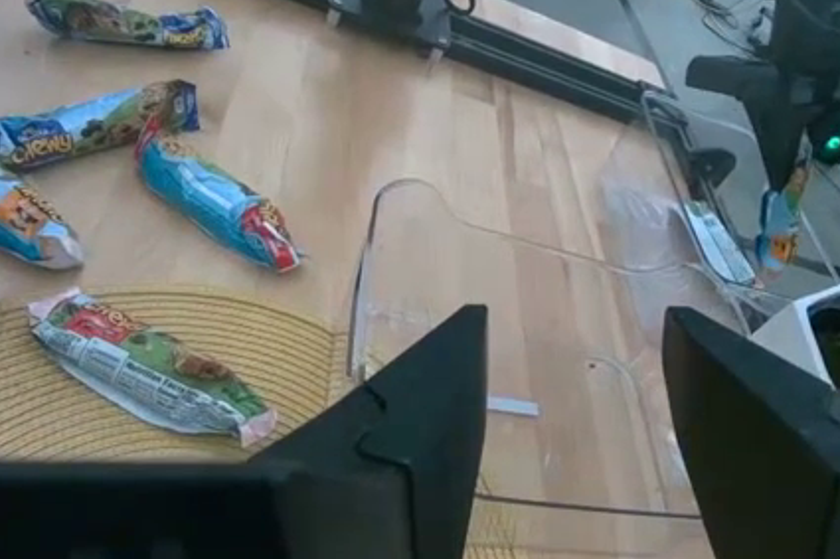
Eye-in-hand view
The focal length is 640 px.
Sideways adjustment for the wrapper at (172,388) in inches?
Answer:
6.9 inches to the left
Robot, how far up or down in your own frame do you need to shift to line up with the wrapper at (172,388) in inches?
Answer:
4.8 inches down
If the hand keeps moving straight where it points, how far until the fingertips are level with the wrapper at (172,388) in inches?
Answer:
6.6 inches
